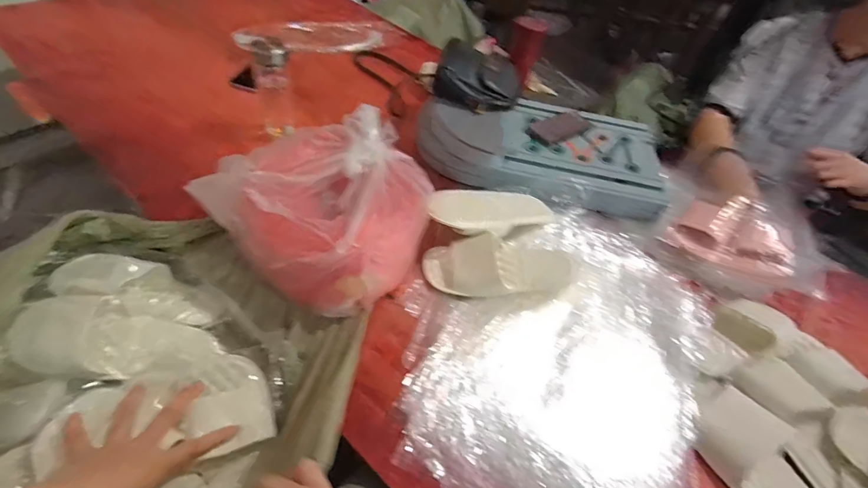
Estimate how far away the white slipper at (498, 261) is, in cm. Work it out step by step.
Edges: (422, 273), (571, 258)
Real span across the view ~ 24.8 cm
Apparent span = sqrt((571 - 422)**2 + (273 - 258)**2) = 150 px
Focal length ~ 420 px
Distance from the camera = focal length * real span / apparent span = 420 * 24.8 / 150 = 69.4 cm
